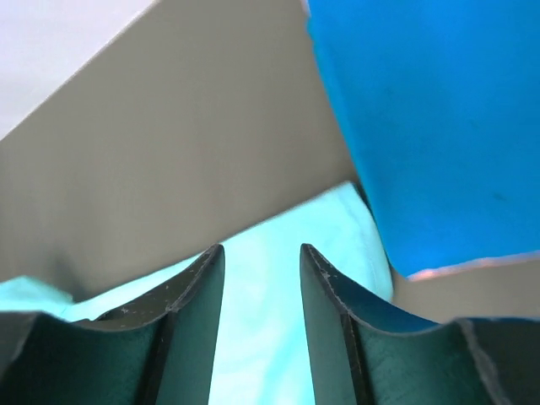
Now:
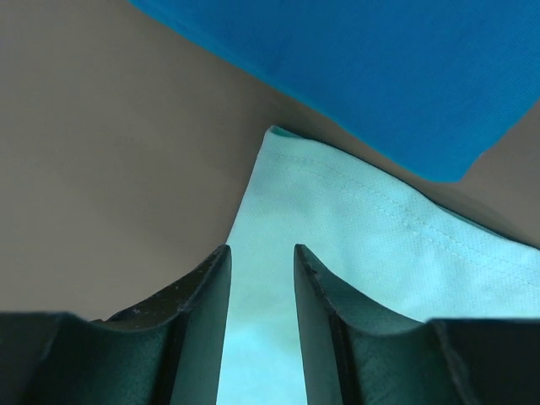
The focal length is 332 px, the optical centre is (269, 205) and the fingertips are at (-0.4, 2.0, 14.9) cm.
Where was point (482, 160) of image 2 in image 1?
[426, 279]
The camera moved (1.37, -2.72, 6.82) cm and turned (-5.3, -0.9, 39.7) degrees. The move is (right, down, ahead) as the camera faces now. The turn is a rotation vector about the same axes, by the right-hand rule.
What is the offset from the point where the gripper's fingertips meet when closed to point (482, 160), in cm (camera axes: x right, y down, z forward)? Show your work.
In image 1: (426, 279)
Lens distortion: small
Corrected for the turn = (426, 279) rotated by (5.3, 0.9, -39.7) degrees = (433, 131)
Disparity in x = 433 - 482 = -49 px
Pixels from centre = 433 - 269 = 164 px
Depth = (focal length × move right - pixels from centre × move ahead) / disparity = (332 × 1.37 - 164 × 6.82) / (-49) = (454.84 - 1118.48) / (-49) = -663.64 / (-49) = 13.5 cm
Right of the camera = (x - centre x) × depth / focal length = (482 - 269) × 13.5 / 332 = 8.7 cm
Down from the camera = (y - centre y) × depth / focal length = (160 - 205) × 13.5 / 332 = -1.8 cm
Offset = (right, down, depth) - fingertips = (8.7, -1.8, 13.5) - (-0.4, 2.0, 14.9) = (9.1, -3.8, -1.4) cm
If I closed now, would that point be between the fingertips? no
